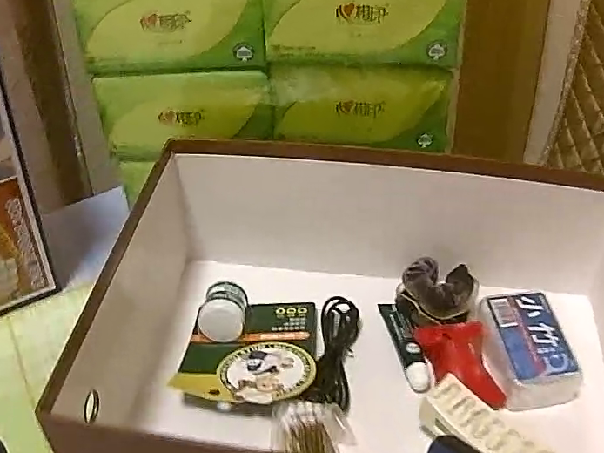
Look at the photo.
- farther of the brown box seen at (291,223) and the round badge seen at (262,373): The brown box.
